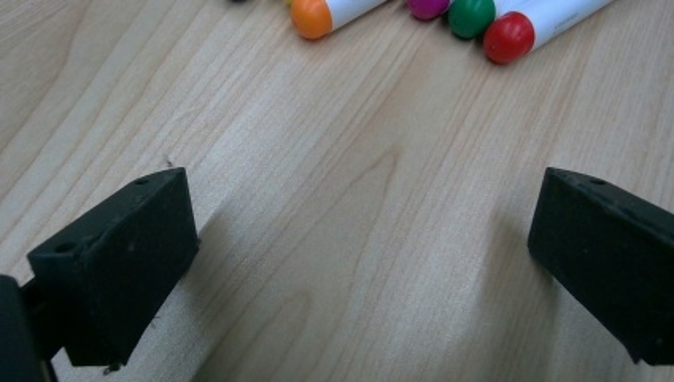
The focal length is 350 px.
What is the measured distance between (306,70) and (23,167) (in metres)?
0.091

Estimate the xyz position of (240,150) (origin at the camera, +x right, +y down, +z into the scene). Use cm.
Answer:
(-2.9, -1.2, 10.5)

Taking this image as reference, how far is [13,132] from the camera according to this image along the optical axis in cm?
10.6

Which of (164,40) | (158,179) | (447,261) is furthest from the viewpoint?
(164,40)

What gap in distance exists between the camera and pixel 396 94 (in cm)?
11.3

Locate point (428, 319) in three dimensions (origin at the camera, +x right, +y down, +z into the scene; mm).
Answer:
(23, 32, 87)

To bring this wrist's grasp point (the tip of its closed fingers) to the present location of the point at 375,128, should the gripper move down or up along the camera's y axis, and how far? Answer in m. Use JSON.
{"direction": "up", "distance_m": 0.022}

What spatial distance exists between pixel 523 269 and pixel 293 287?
0.202 ft

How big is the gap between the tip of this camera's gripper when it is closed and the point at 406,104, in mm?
33

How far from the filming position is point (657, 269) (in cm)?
5.7

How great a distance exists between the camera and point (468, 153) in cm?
10.6

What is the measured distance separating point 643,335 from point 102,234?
0.301 feet

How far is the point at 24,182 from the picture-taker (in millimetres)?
100

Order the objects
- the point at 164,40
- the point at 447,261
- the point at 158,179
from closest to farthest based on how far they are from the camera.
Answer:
the point at 158,179 → the point at 447,261 → the point at 164,40

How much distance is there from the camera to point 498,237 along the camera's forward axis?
9.6cm

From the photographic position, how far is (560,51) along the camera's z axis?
0.121 m

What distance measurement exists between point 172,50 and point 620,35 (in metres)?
0.161

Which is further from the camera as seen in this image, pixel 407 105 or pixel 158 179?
pixel 407 105

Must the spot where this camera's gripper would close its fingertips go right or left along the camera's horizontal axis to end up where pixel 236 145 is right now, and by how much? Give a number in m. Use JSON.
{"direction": "left", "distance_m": 0.041}

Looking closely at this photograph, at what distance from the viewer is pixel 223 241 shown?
9.4 cm

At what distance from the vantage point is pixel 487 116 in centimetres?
11.1

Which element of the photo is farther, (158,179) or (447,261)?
(447,261)

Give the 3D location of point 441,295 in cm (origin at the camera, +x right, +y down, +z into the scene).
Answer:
(2.7, 2.7, 9.0)

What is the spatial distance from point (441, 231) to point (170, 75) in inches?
3.97

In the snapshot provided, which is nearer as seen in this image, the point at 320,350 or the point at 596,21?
the point at 320,350

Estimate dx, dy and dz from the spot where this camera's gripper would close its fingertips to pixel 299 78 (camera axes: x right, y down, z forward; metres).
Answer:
(-0.022, -0.040, 0.004)

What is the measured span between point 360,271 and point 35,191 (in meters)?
0.096
